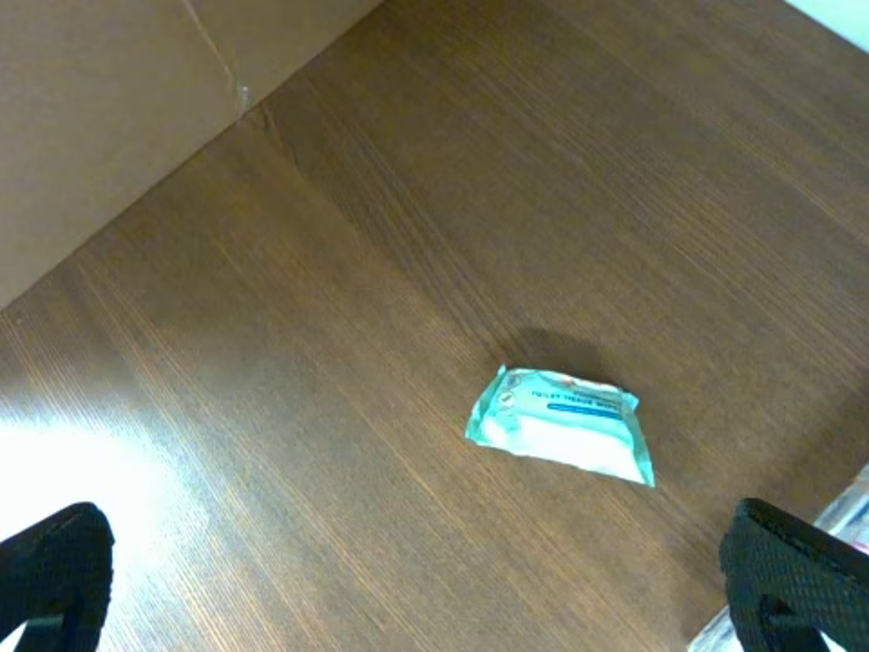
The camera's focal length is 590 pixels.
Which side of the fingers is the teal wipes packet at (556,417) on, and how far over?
Right: 7.8 cm.
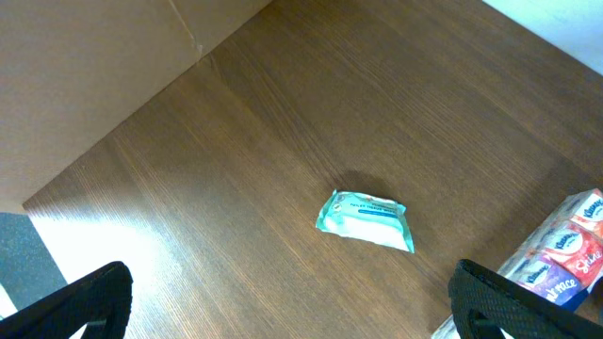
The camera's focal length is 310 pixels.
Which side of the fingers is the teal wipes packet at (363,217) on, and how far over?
Right: 7.7 cm.
